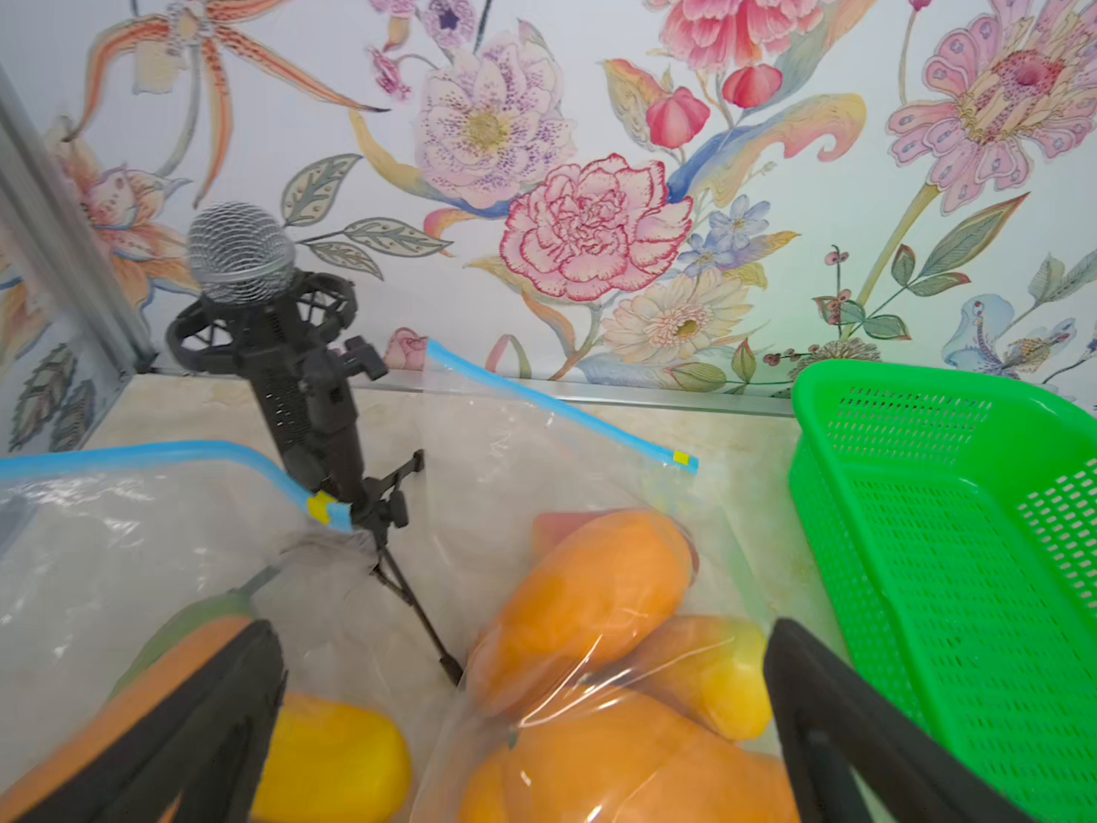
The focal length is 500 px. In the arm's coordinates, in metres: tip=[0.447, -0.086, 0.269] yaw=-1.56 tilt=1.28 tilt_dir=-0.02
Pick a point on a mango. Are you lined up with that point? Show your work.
Mango: at (608, 585)
Where the gripper would land if lowered straight down: below the picture
Offset right in the picture ≈ 0.061 m
Offset up in the picture ≈ 0.081 m
Picture right, in the arm's axes = (cos(yaw), sin(yaw)) = (cos(-1.56), sin(-1.56)) = (0.011, -1.000)
Picture up, in the arm's axes = (-sin(yaw), cos(yaw)) = (1.000, 0.011)
Move = offset right × picture right + offset up × picture up = 0.061 × (0.011, -1.000) + 0.081 × (1.000, 0.011) = (0.082, -0.060) m
Target = tip + move = (0.447, -0.086) + (0.082, -0.060) = (0.529, -0.146) m
Distance to move = √(0.082² + (-0.060)²) = 0.102 m
Lined up (within 0.02 m)? 0.102 ≥ 0.02, so no
